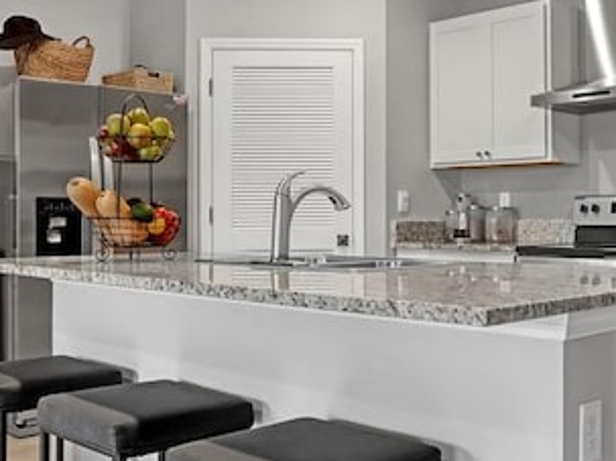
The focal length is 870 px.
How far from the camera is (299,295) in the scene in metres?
1.62

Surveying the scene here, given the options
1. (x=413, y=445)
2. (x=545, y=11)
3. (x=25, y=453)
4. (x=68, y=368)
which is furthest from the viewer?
(x=545, y=11)

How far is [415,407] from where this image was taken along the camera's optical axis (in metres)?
1.89

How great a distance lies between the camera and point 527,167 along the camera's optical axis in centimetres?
530

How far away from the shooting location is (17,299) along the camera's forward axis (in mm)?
4428

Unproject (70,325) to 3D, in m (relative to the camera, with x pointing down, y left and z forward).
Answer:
(0.35, 0.85, 3.16)

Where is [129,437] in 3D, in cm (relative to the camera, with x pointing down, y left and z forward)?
(48, 41, 202)

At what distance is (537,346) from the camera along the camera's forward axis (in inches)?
64.4

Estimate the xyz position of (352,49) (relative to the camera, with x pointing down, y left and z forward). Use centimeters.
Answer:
(-106, -27, 513)

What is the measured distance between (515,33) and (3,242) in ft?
9.95

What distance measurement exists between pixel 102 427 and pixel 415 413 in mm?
745

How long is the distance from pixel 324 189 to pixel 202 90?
9.19 ft

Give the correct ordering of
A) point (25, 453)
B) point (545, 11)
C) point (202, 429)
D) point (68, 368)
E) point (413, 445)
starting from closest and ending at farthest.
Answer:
point (413, 445)
point (202, 429)
point (68, 368)
point (25, 453)
point (545, 11)

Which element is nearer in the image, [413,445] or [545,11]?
[413,445]

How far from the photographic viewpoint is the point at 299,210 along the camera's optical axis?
203 inches

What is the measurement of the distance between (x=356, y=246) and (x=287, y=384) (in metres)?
2.91

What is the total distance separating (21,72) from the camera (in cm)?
479

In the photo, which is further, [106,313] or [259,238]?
[259,238]

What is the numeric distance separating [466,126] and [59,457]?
323 cm

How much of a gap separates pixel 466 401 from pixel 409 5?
12.9 ft

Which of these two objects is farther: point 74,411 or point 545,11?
point 545,11

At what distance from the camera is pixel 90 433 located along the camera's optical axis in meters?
2.10

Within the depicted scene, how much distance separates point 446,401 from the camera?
71.6 inches
